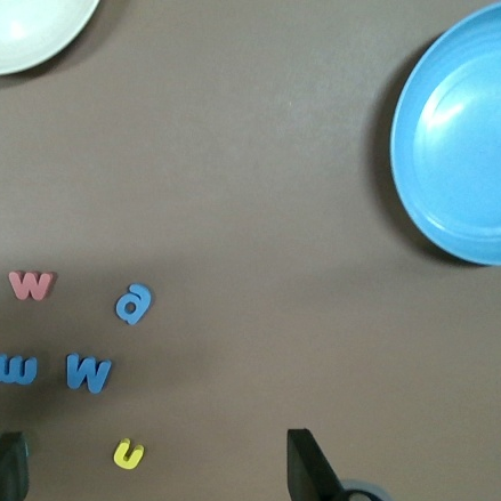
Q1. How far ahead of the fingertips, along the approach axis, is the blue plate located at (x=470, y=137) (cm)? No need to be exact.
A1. 21 centimeters from the fingertips.

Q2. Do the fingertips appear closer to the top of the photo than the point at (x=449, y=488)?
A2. Yes.

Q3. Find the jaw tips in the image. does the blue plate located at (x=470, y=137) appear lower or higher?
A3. The blue plate located at (x=470, y=137) is higher in the image.

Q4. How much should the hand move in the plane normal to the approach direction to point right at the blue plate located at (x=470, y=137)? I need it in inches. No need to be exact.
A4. It's 10 inches right and 6 inches up.

